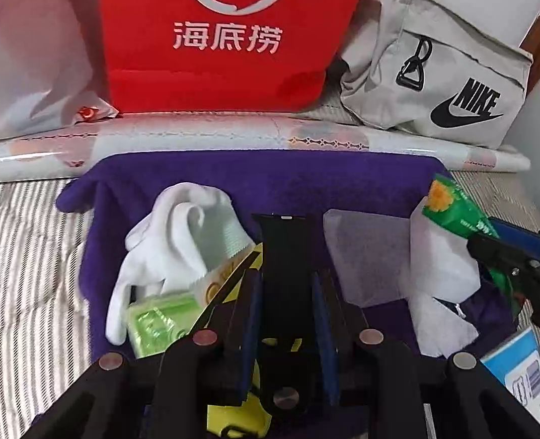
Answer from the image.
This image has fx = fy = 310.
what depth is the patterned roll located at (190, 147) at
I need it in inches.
9.1in or so.
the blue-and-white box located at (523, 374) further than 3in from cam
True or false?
true
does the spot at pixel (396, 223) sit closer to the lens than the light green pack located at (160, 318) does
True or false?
false
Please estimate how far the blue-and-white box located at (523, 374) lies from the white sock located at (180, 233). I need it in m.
About 0.272m, straight-line.
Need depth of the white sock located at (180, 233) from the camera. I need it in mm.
Around 165mm.
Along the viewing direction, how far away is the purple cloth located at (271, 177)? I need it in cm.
About 25.0cm from the camera.
